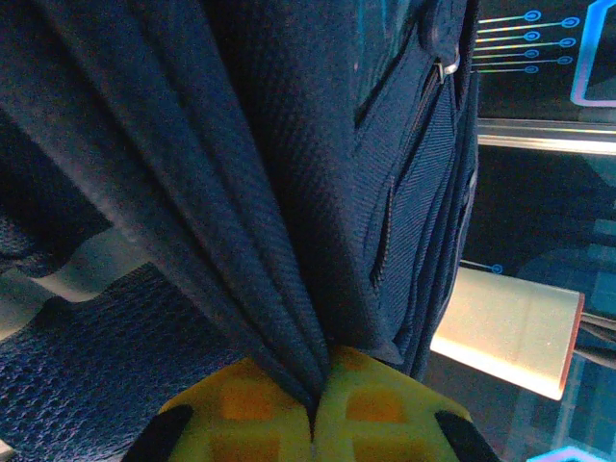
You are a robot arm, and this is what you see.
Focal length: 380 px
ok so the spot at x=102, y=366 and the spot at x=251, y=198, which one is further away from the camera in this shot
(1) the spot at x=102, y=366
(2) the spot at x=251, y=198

(1) the spot at x=102, y=366

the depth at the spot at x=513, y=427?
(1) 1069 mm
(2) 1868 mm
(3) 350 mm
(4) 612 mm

(4) 612 mm

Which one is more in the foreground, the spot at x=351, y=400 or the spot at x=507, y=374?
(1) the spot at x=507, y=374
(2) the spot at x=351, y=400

(2) the spot at x=351, y=400

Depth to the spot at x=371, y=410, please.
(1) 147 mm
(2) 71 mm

(2) 71 mm

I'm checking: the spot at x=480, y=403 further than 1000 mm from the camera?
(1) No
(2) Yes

(1) No

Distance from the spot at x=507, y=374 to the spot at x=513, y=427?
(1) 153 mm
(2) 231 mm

(2) 231 mm

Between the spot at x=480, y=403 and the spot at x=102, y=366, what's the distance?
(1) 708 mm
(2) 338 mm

(1) 708 mm

